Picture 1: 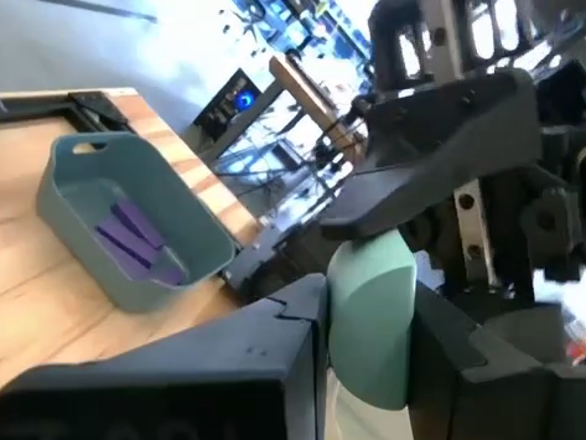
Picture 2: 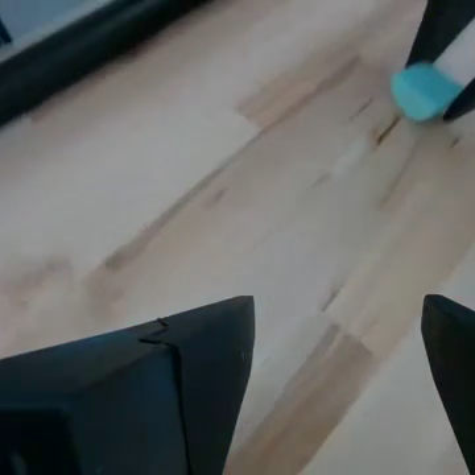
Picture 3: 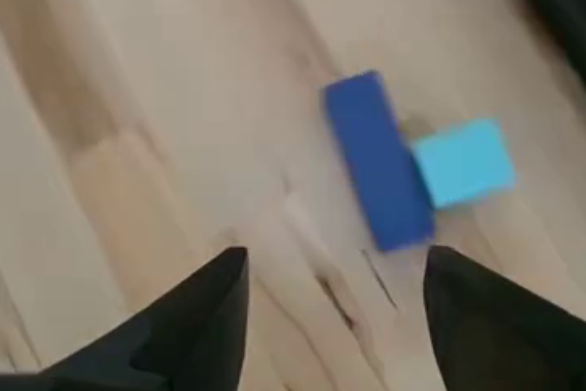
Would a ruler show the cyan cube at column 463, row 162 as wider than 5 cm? No.
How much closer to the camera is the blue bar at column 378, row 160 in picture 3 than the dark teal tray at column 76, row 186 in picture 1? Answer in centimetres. 23.4 cm.
